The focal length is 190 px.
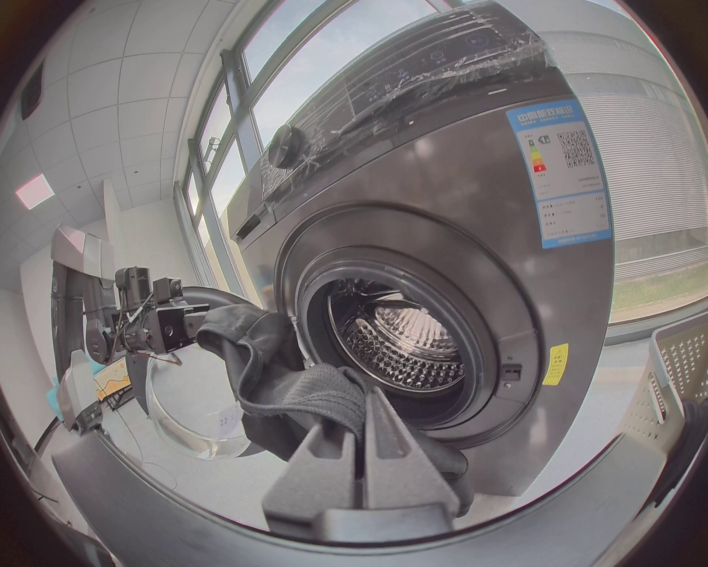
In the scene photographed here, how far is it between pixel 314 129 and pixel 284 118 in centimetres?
134.0

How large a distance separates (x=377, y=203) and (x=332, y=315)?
30.7 centimetres

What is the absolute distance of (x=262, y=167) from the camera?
0.262 meters

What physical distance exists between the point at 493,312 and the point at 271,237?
0.332 metres

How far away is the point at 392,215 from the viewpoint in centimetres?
18.2

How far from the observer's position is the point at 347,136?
0.161 m

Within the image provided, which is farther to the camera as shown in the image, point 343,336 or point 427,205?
point 343,336

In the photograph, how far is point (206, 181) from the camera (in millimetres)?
1985

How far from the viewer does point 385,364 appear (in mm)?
462

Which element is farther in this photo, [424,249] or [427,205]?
[424,249]

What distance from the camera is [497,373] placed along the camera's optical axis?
0.578 ft

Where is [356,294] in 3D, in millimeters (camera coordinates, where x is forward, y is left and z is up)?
(662, -7, -40)

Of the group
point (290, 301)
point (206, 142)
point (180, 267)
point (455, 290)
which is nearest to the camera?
point (455, 290)

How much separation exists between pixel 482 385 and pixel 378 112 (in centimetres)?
31.3

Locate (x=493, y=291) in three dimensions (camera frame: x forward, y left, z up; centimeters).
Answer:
(15.4, -12.8, -0.8)

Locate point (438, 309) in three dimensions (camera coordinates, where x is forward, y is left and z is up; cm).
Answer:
(19.1, -8.8, -2.7)

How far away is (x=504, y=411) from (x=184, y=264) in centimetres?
423.6

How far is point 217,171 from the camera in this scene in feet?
5.678

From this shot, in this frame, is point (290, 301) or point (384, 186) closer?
point (384, 186)

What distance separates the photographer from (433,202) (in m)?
0.151

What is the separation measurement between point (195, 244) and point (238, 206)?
375.8 cm

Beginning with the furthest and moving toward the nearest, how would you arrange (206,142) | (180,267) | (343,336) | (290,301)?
(180,267), (206,142), (343,336), (290,301)

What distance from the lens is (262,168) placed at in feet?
0.864
